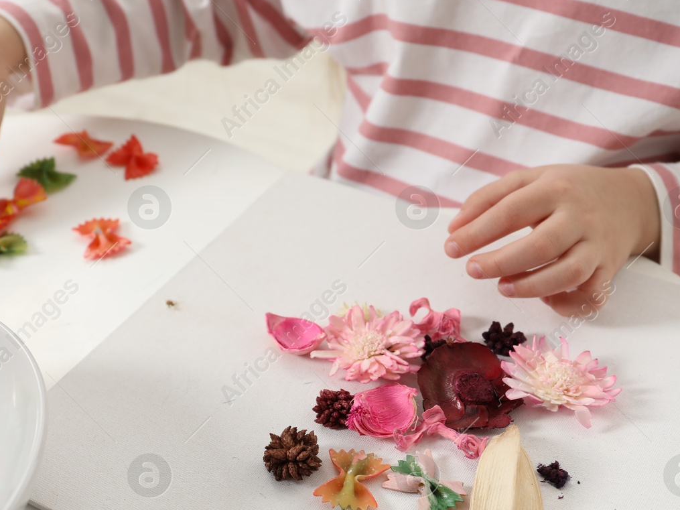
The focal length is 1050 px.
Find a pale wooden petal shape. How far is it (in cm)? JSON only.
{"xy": [490, 506], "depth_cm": 43.0}
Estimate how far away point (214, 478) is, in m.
0.45
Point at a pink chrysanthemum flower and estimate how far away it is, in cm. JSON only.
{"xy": [557, 378], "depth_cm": 46.7}
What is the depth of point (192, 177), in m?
0.62
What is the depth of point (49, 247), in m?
0.57
